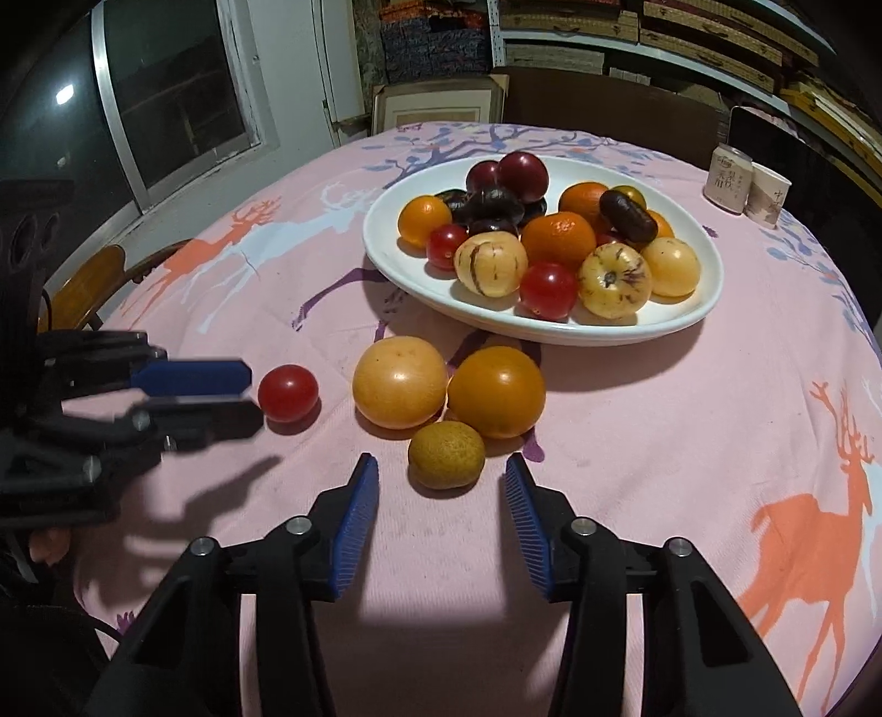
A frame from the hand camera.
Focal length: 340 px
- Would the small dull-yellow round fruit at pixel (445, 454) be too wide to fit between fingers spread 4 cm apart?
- No.
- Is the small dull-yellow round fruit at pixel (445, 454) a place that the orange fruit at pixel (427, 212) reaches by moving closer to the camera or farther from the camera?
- Closer.
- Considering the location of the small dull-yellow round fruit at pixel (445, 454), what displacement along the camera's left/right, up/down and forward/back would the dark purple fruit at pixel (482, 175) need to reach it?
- Left: 3.1 cm, down: 18.8 cm and back: 12.1 cm.
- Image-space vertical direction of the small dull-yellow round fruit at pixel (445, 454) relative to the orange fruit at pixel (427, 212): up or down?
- Down.
